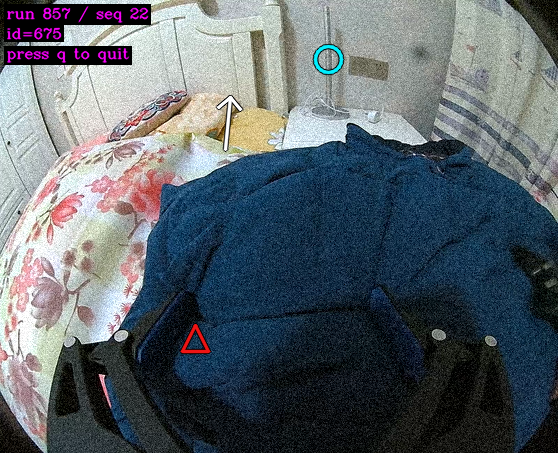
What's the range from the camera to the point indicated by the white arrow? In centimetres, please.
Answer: 80.1
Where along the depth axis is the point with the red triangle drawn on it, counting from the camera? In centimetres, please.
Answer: 9.4
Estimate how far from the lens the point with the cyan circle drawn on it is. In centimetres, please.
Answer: 65.8
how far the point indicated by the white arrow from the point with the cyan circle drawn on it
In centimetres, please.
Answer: 45.1
